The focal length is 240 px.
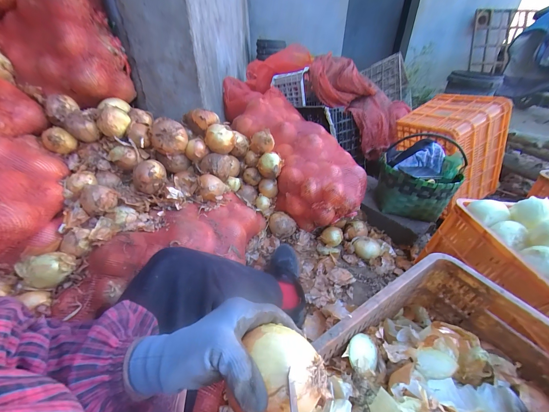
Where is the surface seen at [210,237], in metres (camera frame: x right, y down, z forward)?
(-0.176, 0.087, 0.660)

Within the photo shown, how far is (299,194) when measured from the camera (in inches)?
32.89

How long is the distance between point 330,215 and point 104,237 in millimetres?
660

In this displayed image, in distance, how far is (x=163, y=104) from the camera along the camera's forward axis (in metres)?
0.864

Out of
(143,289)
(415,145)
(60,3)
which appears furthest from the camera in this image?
(415,145)

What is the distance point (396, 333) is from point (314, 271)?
34.1 cm

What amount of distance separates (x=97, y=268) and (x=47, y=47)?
2.161 feet

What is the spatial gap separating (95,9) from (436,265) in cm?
115.1

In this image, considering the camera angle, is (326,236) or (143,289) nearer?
(143,289)

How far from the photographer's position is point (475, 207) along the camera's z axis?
0.643 meters

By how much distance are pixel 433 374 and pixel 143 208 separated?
76.7cm

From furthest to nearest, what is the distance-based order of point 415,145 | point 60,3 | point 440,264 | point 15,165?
point 415,145 > point 60,3 > point 15,165 > point 440,264

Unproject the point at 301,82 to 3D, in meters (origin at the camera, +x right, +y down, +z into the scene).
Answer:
(0.123, -0.568, 1.104)

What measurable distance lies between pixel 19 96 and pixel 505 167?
2112 mm

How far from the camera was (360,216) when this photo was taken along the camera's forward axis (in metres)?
0.989

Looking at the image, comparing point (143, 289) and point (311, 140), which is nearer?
point (143, 289)

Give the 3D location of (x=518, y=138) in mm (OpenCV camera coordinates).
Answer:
(1346, -369, 1320)

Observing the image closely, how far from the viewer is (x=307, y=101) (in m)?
1.406

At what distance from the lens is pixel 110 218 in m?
0.636

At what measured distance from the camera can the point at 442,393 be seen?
16.99 inches

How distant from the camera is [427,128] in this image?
1032 millimetres

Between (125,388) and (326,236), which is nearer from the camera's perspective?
(125,388)

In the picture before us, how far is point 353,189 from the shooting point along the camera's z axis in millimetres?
831
